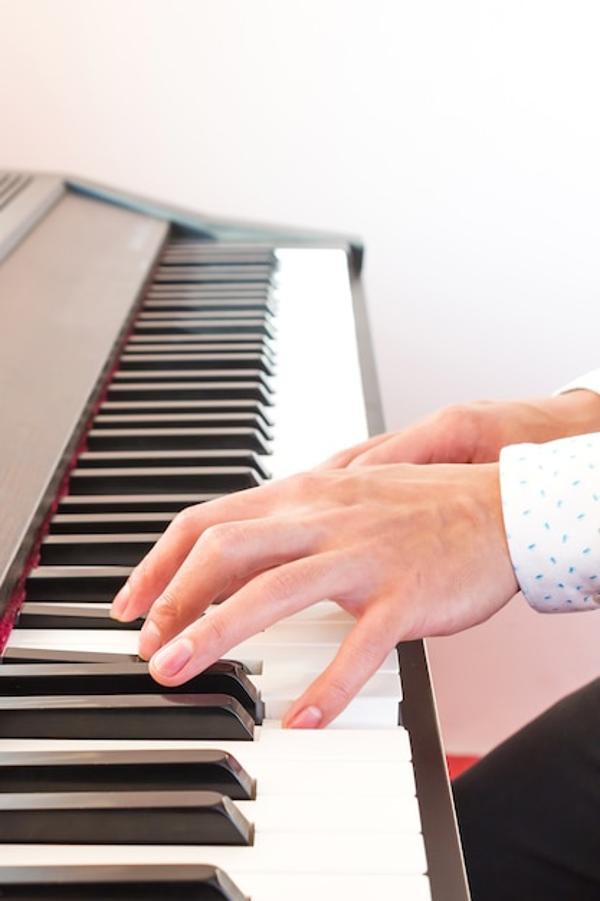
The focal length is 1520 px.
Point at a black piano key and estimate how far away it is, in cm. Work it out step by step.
Location: (163, 480)
Opposite edges: (69, 481), (262, 478)
Size in the image = √((262 - 69)² + (481 - 478)²) = 193 px
True size ≈ 9.3 cm
Distance from the camera = focal length · true size / size in the image = 1520 · 9.3 / 193 = 73.2 cm
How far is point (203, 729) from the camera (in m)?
0.557
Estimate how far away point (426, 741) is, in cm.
56.6
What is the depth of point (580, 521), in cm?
64.9
